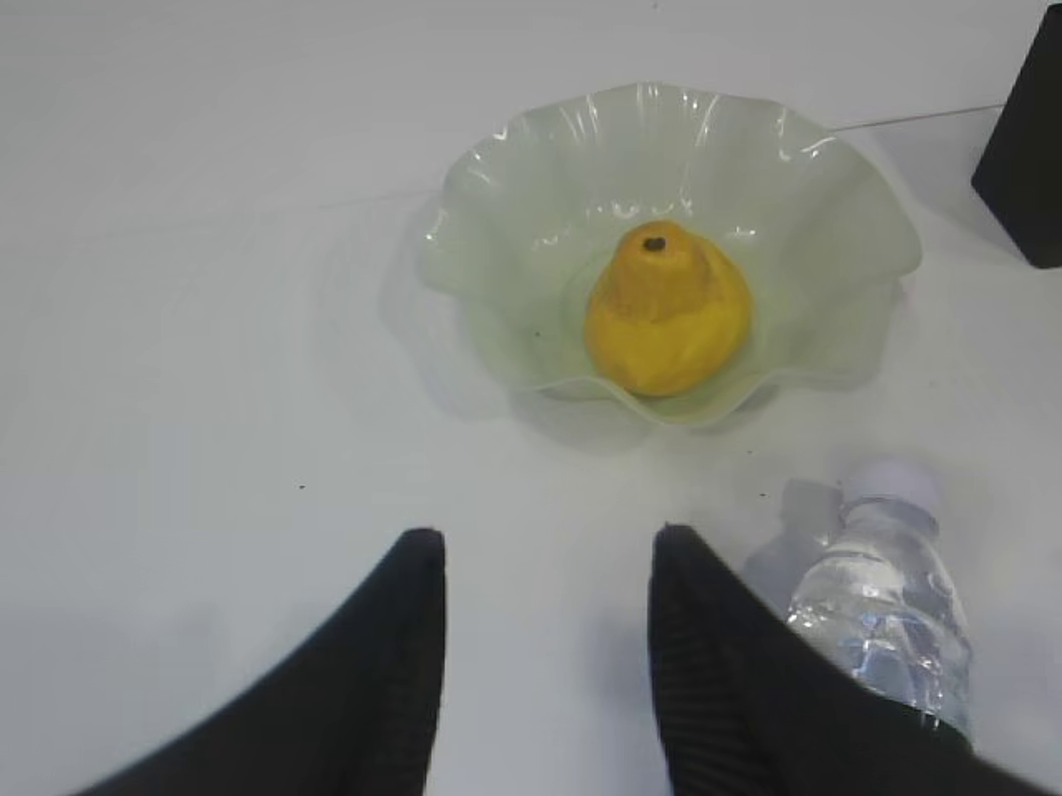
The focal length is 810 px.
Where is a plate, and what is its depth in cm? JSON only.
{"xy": [500, 168], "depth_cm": 41.4}
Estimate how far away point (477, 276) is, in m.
0.388
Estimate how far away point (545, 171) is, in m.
0.426
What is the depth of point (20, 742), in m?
0.297
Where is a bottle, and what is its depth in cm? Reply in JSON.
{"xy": [880, 607], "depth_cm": 25.9}
